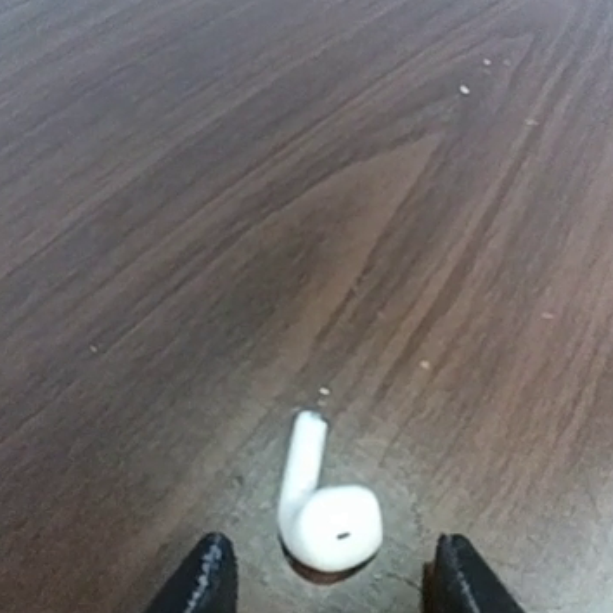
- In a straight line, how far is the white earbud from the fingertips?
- approximately 0.7 cm
